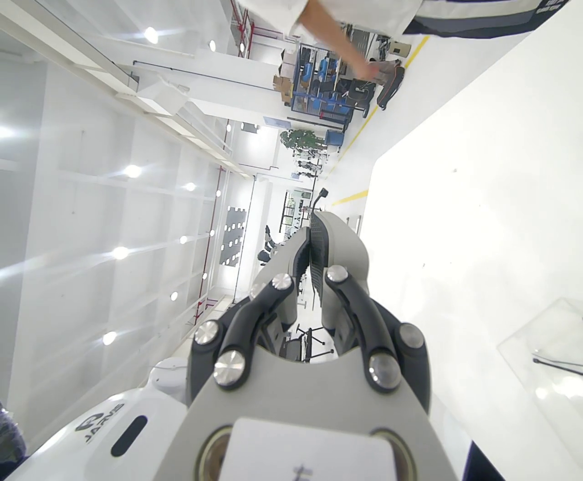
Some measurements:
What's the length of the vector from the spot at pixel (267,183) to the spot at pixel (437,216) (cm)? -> roughly 755.4 cm
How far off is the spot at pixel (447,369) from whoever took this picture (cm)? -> roughly 34.1 cm
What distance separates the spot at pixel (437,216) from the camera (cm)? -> roughly 43.6 cm
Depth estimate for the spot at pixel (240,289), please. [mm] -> roughly 7590 mm
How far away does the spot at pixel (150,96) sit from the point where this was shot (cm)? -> roughly 395.3 cm
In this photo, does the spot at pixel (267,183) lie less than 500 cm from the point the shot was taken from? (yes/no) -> no
